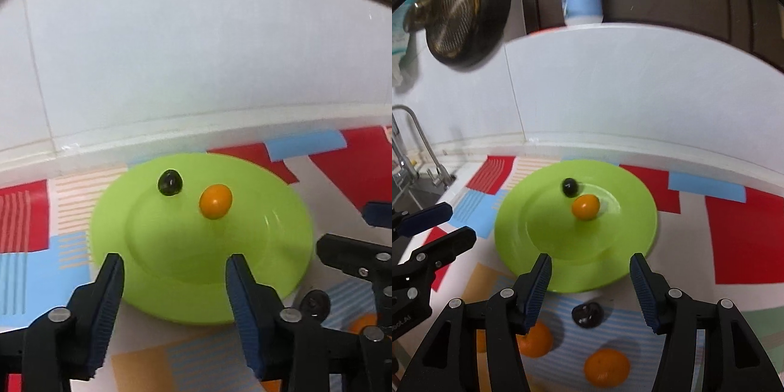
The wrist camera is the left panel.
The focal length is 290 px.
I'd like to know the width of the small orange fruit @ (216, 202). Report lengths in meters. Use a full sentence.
To fit around the small orange fruit @ (216, 202), the fingers should spread 0.033 meters.

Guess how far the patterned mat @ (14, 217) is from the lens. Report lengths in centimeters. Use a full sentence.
In this image, the depth of the patterned mat @ (14, 217) is roughly 29.2 centimeters.

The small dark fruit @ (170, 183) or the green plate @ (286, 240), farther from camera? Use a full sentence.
For the small dark fruit @ (170, 183) versus the green plate @ (286, 240), the deeper object is the small dark fruit.

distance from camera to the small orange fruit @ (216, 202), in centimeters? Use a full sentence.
In this image, the depth of the small orange fruit @ (216, 202) is roughly 27.5 centimeters.

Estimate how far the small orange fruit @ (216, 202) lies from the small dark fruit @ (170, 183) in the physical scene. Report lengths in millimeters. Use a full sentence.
The 3D distance between the small dark fruit @ (170, 183) and the small orange fruit @ (216, 202) comes to 59 millimeters.

